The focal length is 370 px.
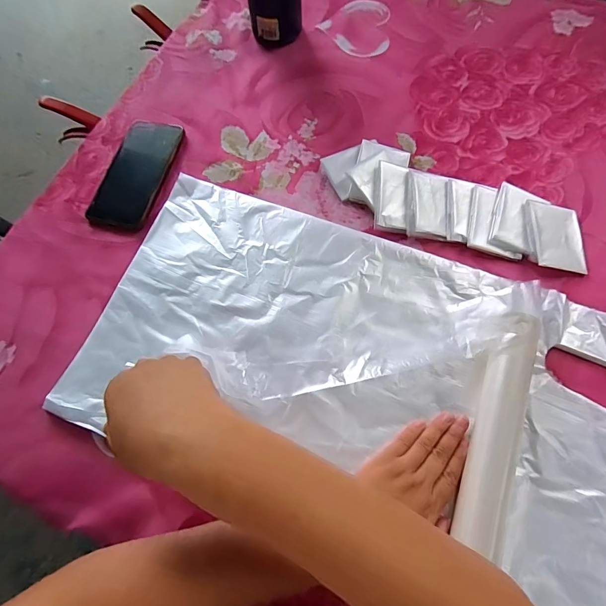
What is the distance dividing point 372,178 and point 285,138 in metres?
0.138

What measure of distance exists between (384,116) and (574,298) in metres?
0.326

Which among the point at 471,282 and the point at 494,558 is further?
the point at 471,282

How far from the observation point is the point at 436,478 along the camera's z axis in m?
0.327

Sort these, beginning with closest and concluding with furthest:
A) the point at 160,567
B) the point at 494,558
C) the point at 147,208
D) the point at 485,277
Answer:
the point at 160,567 < the point at 494,558 < the point at 485,277 < the point at 147,208

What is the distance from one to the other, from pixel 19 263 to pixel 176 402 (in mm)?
361

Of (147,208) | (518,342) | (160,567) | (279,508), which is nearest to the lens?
(279,508)

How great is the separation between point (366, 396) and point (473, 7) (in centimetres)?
62.7

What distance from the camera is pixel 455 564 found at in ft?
0.656

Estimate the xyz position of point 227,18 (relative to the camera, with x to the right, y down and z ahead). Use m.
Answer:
(-0.121, -0.456, 0.589)

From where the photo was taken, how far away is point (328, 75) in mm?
531

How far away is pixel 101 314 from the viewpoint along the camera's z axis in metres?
0.411

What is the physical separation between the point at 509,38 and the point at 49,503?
828mm

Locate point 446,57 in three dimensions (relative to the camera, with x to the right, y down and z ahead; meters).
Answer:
(0.208, -0.357, 0.535)

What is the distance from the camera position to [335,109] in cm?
50.8

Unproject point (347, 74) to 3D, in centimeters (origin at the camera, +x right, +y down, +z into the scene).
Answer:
(6.5, -33.0, 53.0)

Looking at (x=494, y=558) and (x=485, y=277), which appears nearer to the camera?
(x=494, y=558)

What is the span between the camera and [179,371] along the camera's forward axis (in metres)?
0.244

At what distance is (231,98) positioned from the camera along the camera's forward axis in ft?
1.707

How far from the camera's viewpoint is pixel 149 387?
23.4 cm

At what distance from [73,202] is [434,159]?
1.545 ft

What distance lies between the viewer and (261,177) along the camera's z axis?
0.474m

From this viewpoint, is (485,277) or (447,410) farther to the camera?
(485,277)
